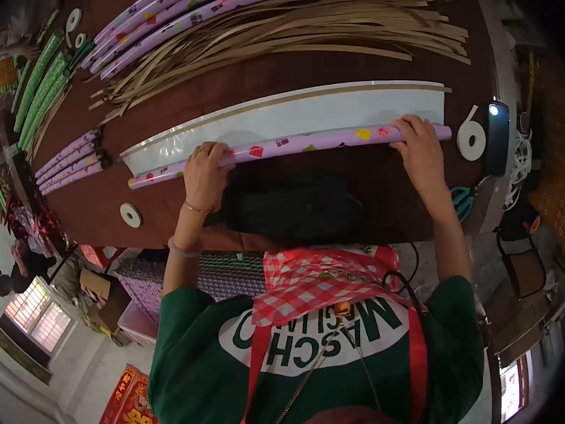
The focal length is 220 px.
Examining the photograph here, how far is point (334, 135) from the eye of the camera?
334 millimetres

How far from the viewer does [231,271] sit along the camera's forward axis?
102.3cm

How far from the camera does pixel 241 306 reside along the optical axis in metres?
0.27

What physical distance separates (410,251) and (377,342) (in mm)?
1493

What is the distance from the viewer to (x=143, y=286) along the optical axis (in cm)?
115.4

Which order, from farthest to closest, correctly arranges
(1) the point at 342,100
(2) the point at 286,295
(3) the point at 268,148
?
1. (3) the point at 268,148
2. (1) the point at 342,100
3. (2) the point at 286,295

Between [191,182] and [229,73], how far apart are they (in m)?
0.20

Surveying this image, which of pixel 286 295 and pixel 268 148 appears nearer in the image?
pixel 286 295

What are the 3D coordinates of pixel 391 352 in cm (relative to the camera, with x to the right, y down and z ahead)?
(11.3, 13.6, 16.1)

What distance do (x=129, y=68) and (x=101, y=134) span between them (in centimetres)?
21.6

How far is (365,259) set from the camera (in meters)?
0.43

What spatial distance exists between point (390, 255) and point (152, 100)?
63.0cm

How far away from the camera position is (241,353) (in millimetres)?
194

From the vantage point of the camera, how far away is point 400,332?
7.17 inches

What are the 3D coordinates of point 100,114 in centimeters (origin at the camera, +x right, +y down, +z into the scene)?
(-45.8, -25.9, 36.3)

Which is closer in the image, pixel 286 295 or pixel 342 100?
pixel 286 295

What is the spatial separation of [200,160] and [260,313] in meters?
0.26

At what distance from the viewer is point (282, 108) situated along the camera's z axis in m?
0.33

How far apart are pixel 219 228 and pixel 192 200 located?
171 millimetres

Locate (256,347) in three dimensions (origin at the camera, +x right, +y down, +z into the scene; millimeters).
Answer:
(-24, 142, 194)

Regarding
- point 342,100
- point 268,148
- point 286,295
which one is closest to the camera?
point 286,295

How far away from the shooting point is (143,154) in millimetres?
421
